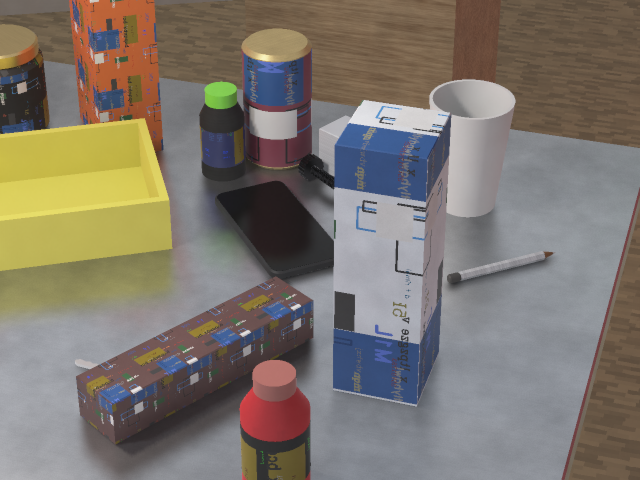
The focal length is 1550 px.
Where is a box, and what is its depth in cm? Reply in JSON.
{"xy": [389, 249], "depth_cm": 111.9}
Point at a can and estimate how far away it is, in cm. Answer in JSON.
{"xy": [277, 98], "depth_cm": 144.4}
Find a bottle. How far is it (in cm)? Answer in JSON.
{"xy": [222, 133], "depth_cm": 144.4}
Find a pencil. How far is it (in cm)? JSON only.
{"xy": [498, 266], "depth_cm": 134.1}
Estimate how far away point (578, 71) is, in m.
3.74
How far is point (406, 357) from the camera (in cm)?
116.7
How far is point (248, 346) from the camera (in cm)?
121.1
